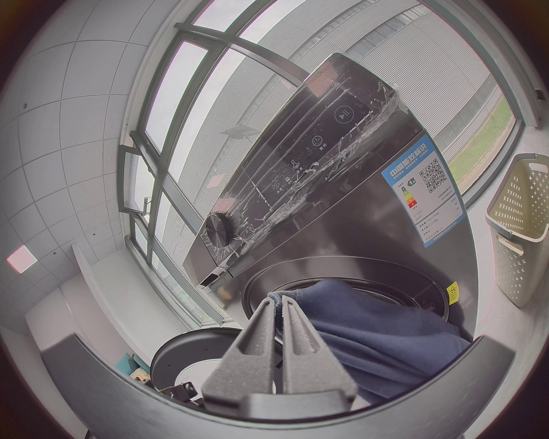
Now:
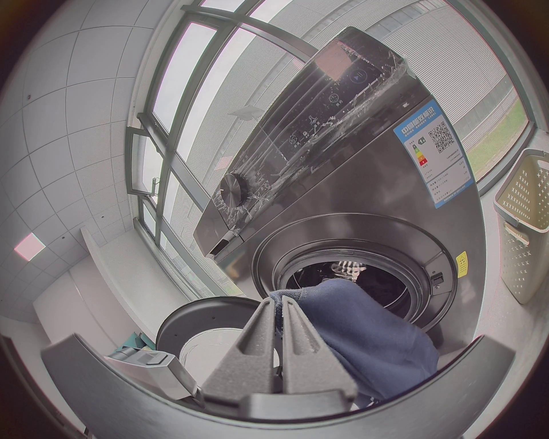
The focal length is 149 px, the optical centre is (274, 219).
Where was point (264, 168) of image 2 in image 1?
[248, 211]
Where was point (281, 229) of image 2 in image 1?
[269, 268]
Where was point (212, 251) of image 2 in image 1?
[202, 283]
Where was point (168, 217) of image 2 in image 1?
[160, 237]
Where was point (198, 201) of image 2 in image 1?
[189, 223]
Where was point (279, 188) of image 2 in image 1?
[264, 232]
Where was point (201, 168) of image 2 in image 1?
[193, 187]
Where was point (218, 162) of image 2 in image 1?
[209, 183]
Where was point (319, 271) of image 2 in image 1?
hidden
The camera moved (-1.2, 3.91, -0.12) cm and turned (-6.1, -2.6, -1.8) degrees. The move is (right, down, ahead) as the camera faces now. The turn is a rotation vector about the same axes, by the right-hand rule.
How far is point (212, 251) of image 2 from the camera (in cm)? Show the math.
In image 1: (202, 283)
Lens distortion: too large to triangulate
Depth by eye: about 39.6 cm
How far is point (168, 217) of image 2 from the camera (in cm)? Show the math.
In image 1: (160, 237)
Lens distortion: too large to triangulate
Depth by eye: about 224.7 cm
